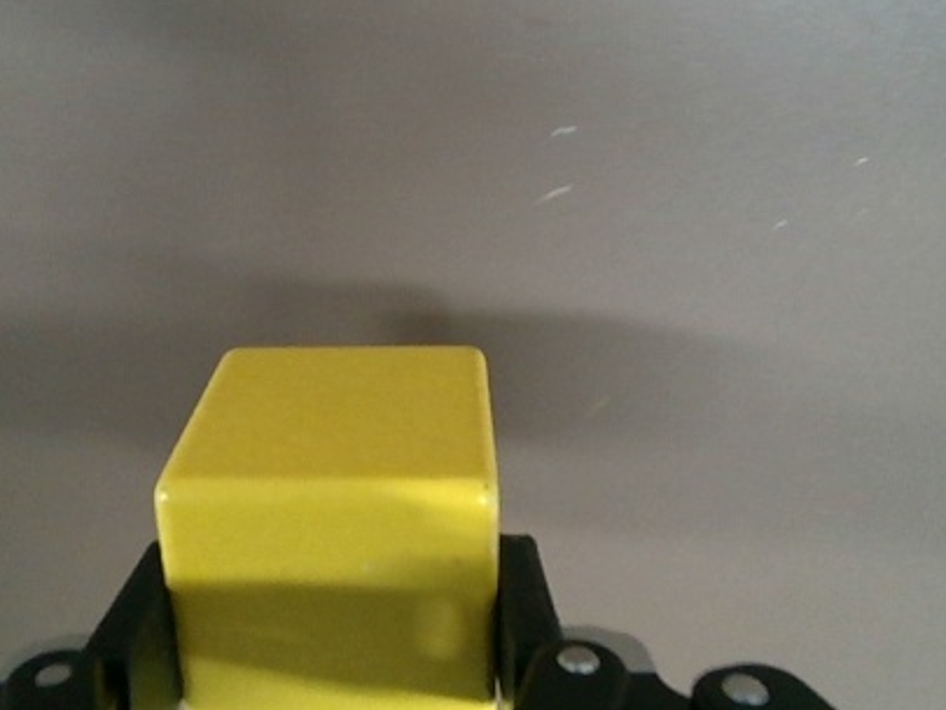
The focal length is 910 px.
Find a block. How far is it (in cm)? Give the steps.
Location: (330, 482)
Endpoints: (162, 547), (496, 547)
Apparent size = 496 - 162 = 334 px
Actual size ~ 4.8 cm
Depth = focal length * actual size / apparent size = 910 * 4.8 / 334 = 13.1 cm
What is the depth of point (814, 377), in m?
0.189
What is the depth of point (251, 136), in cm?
18.3
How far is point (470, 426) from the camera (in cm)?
14.0
